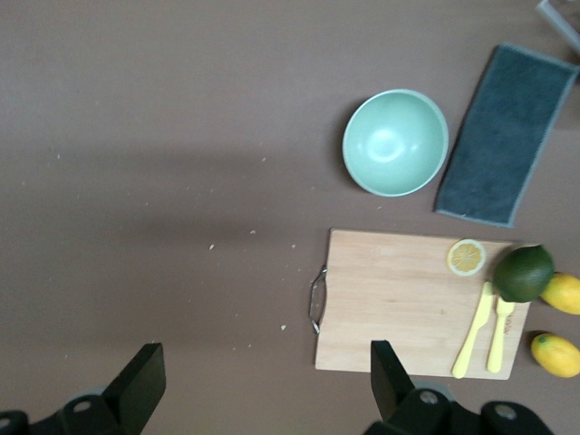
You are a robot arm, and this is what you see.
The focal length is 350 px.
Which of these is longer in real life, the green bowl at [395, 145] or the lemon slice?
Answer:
The green bowl
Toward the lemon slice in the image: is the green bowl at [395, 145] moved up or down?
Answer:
Down
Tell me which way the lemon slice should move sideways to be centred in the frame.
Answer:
Left
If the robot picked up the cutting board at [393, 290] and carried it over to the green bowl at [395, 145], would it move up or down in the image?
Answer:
Up
